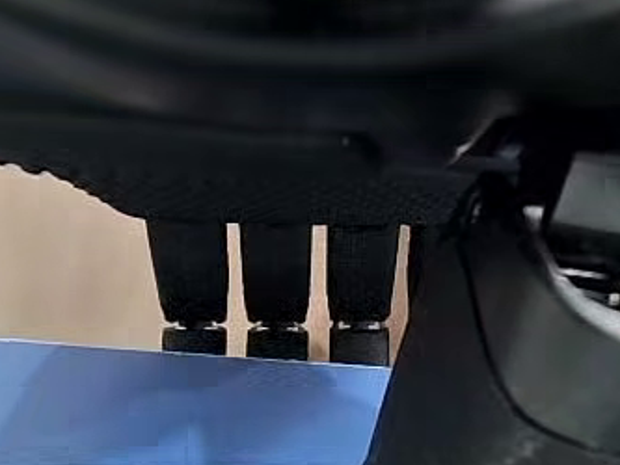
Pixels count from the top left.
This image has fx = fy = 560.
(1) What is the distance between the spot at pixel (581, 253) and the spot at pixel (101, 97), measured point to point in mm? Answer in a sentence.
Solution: That's roughly 50 mm.
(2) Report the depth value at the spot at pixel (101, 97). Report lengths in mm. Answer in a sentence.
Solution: Its depth is about 55 mm.
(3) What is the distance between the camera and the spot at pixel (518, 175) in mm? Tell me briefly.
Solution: Maybe 64 mm.
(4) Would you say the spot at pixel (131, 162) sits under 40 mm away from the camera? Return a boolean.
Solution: False
